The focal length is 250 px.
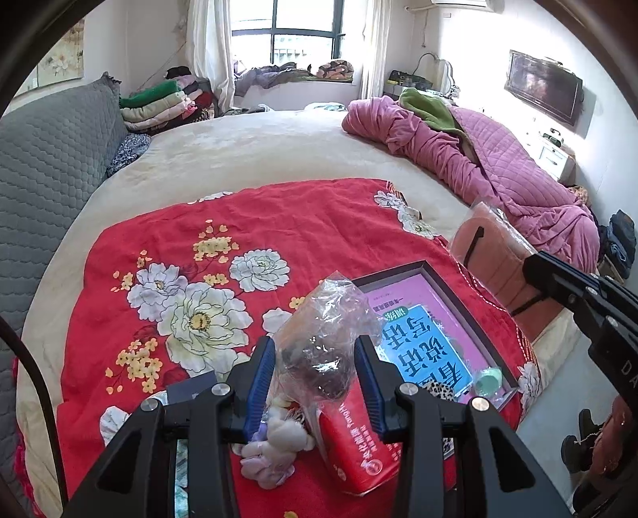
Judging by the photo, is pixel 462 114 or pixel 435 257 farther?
pixel 462 114

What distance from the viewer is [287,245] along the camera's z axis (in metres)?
0.504

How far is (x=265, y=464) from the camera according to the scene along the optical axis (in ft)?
0.640

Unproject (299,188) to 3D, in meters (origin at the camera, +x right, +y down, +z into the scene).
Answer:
(-0.052, -0.193, 0.649)

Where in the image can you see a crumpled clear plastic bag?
[322,339]

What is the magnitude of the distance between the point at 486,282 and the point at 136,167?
1266 millimetres

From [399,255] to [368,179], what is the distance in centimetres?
31.4

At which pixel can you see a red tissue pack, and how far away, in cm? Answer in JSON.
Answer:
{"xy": [358, 444], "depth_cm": 18.4}

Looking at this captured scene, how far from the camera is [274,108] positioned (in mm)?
2420

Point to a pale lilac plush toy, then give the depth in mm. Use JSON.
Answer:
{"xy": [274, 447], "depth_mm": 207}

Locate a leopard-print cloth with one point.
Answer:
[434, 389]

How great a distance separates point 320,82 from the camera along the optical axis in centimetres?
239.5

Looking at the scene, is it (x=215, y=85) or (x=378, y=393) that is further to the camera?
(x=215, y=85)

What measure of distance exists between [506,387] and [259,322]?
43.1 cm

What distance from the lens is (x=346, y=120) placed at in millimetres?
1084

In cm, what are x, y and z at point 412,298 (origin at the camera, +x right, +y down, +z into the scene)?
(16.7, 6.9, 41.5)

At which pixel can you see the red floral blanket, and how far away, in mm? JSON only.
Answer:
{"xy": [165, 279], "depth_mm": 423}

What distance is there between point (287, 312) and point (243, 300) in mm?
82

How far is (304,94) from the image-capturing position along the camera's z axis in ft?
7.978

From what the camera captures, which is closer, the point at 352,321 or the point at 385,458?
the point at 352,321

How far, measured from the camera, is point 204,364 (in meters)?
0.309

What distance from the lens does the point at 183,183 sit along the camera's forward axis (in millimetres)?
705
